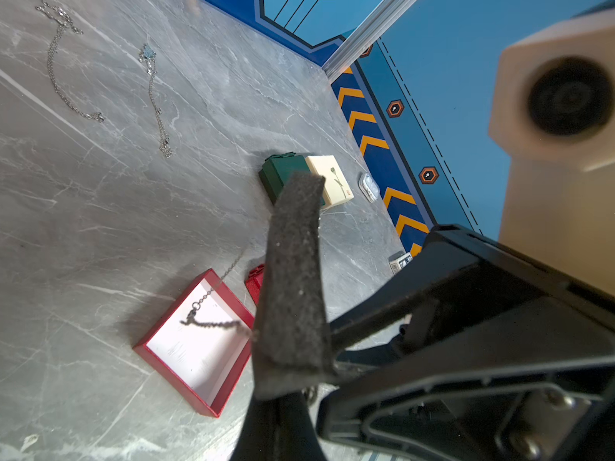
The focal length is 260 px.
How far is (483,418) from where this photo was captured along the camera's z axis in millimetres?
100

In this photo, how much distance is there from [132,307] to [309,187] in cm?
19.9

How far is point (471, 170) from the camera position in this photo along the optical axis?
0.672m

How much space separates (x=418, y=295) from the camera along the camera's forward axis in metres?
0.107

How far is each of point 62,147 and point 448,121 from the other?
2.505 feet

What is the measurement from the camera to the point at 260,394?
2.69 inches

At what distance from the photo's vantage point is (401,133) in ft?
2.438

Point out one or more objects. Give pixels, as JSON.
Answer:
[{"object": "silver necklace", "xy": [215, 324]}]

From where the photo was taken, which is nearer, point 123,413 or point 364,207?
point 123,413

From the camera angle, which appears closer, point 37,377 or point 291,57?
point 37,377

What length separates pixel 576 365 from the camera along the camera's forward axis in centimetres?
7.9

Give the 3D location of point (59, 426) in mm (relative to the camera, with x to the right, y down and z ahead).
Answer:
(-161, 120, 152)

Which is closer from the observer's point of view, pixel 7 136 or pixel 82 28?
pixel 7 136

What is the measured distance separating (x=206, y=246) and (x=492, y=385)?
0.841 ft

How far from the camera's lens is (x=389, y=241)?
642mm

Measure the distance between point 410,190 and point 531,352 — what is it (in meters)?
0.713

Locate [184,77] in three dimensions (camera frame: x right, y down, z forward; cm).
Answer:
(-17.2, -19.9, 33.9)

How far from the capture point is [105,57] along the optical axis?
0.261 m
